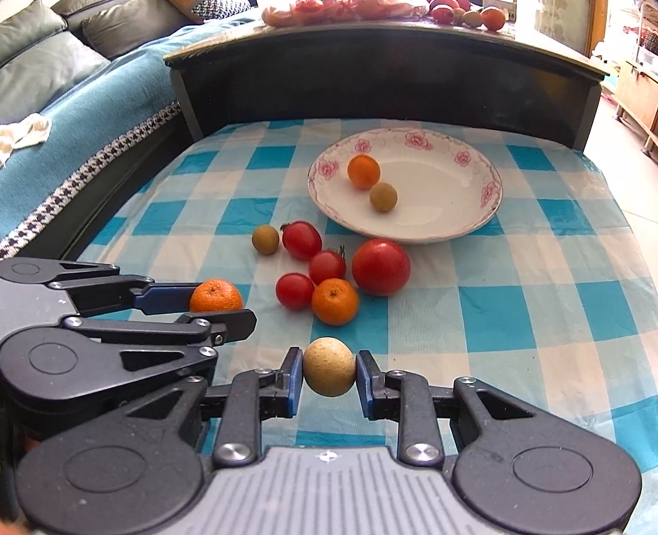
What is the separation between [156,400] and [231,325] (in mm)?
87

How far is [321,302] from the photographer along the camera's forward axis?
219 millimetres

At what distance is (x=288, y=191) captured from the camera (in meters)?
0.34

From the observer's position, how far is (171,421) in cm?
6.0

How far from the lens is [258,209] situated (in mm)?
323

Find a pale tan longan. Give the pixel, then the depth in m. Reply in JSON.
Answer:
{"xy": [328, 365], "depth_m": 0.122}

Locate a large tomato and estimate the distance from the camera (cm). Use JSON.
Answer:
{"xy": [381, 266], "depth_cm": 21.8}

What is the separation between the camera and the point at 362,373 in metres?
0.11

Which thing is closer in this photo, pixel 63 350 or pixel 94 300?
pixel 63 350

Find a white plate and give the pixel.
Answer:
[453,223]

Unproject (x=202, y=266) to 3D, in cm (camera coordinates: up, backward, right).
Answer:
(0.1, -27.8, -11.6)

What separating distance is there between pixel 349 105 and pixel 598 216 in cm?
35.2

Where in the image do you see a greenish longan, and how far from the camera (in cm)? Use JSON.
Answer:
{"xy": [265, 240], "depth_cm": 27.1}

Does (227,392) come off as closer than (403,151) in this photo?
Yes

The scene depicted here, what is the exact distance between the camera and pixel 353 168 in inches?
11.90

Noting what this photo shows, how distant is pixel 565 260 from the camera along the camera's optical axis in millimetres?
231

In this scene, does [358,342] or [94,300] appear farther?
[358,342]

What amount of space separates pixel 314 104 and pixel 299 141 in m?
0.07

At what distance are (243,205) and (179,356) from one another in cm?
24.5

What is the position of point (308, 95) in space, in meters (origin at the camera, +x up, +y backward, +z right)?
(0.249, -0.416, -0.029)

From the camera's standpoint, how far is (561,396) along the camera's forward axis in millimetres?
163
